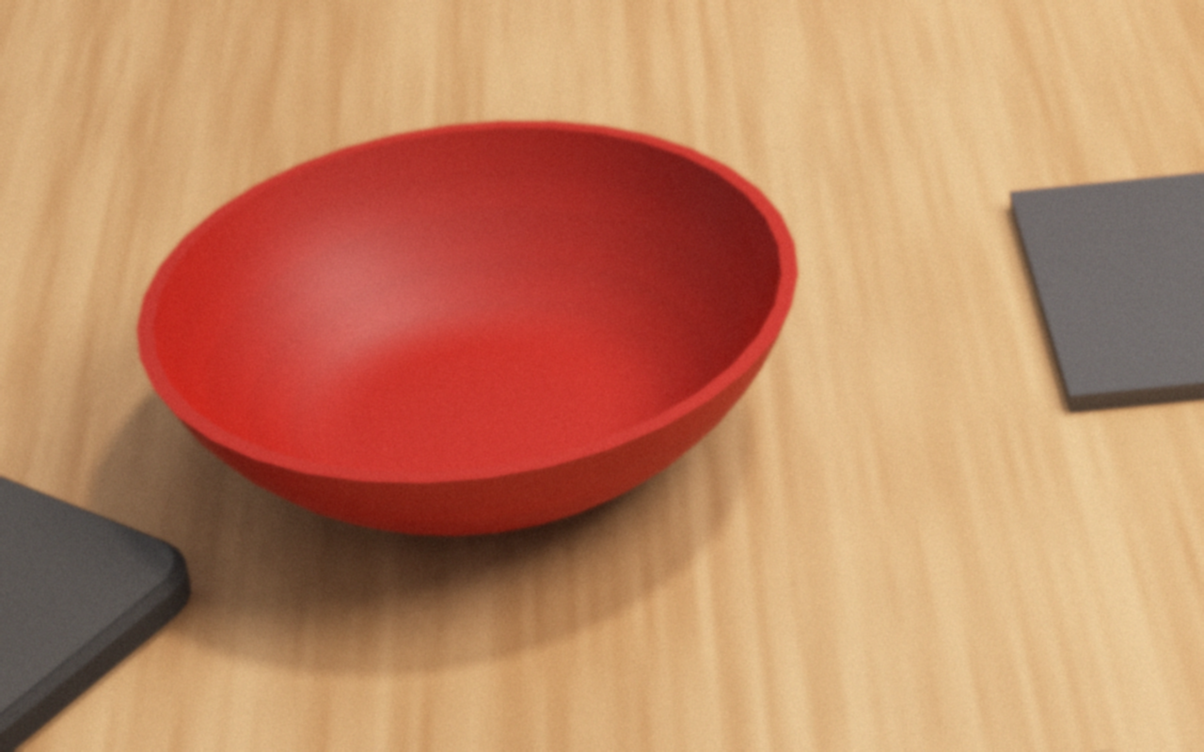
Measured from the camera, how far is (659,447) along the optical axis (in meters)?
0.51

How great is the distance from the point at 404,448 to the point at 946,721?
12.1 cm

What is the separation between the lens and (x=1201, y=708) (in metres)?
0.49

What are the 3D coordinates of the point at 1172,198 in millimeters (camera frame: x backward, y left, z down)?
(-604, -112, -35)

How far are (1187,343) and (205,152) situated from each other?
22.1cm

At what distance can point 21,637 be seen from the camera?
0.52 meters

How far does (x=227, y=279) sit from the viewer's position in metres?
0.57

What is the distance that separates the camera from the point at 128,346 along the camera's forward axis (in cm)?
60.2

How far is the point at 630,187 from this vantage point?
0.59 m

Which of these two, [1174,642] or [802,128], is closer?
[1174,642]

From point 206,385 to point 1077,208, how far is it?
0.17 meters

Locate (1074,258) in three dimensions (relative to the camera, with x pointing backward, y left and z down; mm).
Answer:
(-589, -90, -23)

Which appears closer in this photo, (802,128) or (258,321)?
(258,321)

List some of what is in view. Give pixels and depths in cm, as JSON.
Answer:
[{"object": "bowl", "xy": [470, 321], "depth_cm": 58.9}]

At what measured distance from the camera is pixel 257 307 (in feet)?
1.89

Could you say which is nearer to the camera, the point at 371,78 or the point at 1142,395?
the point at 1142,395

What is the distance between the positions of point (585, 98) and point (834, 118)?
56 mm

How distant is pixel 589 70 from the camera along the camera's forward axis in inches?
26.67
